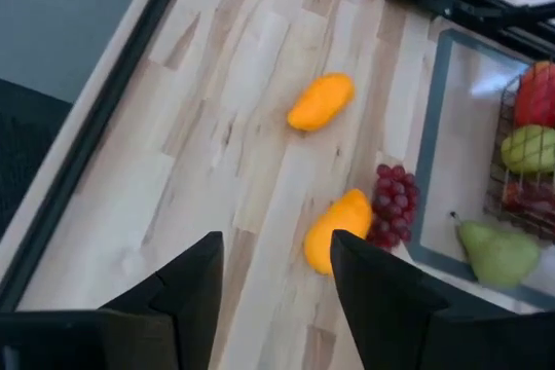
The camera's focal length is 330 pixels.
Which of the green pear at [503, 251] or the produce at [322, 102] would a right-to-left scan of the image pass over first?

the green pear

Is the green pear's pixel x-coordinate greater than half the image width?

yes

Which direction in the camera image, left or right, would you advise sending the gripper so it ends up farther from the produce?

left

